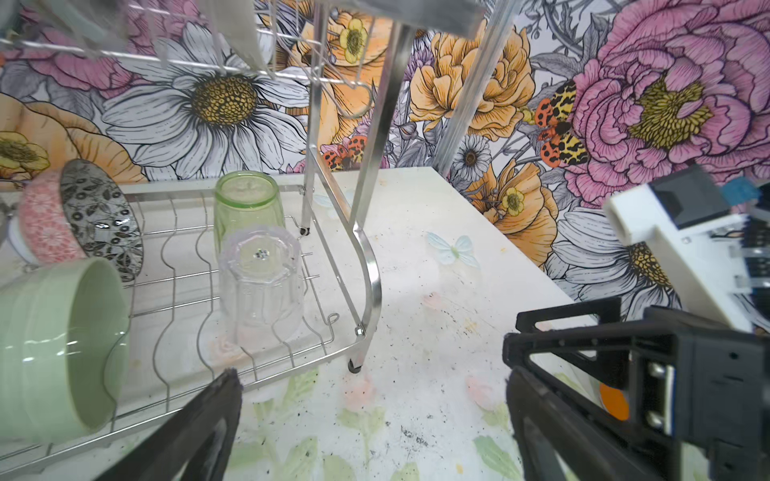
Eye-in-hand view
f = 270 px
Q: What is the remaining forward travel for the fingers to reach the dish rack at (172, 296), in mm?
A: 208 mm.
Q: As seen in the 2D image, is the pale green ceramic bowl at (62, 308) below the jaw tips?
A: No.
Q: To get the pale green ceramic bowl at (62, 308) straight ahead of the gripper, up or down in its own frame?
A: Down.
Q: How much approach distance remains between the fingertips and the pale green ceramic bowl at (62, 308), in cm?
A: 6.5 cm.
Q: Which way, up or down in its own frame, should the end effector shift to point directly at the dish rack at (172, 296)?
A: Down.
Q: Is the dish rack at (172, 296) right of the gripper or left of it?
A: Left.
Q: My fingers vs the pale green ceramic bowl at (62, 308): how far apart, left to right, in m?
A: Left 0.184 m.
